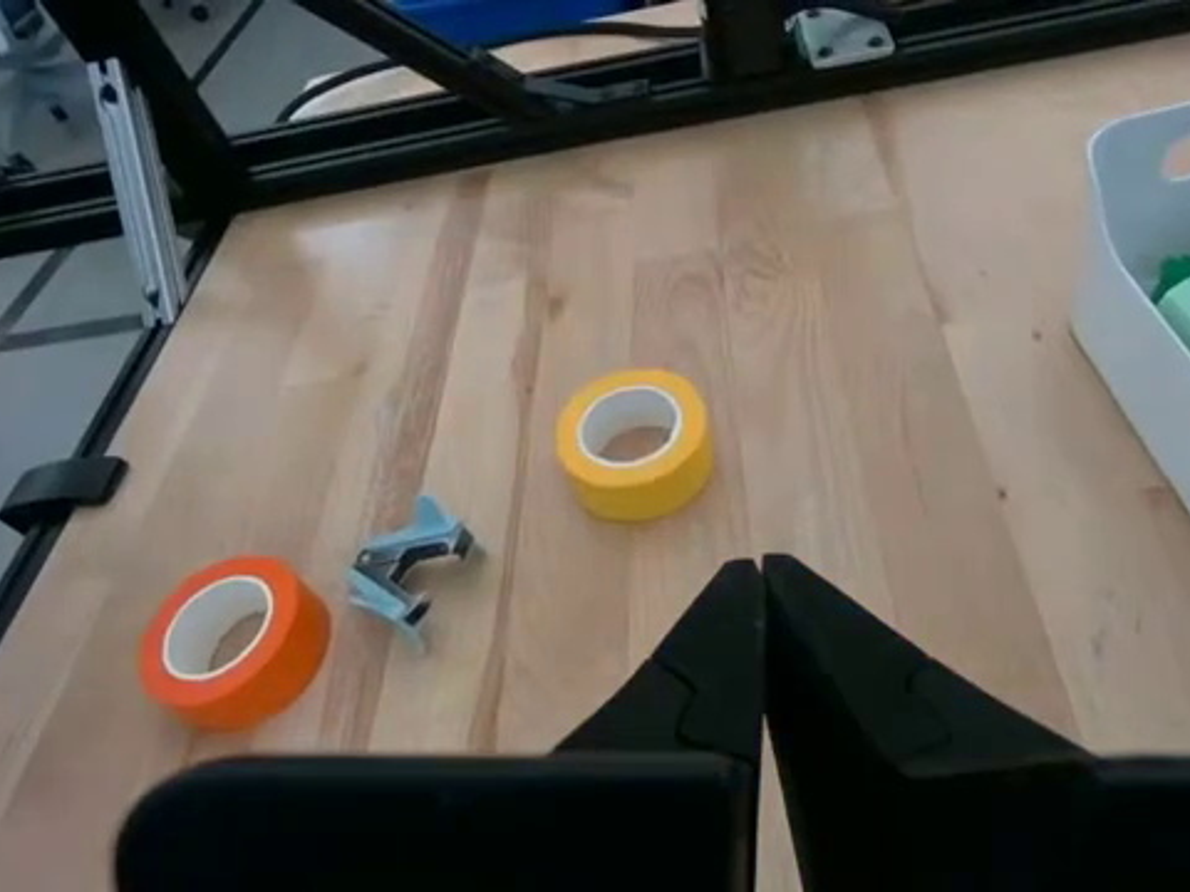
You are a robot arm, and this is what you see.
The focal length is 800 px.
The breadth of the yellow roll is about two inches.
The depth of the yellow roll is thirteen inches.
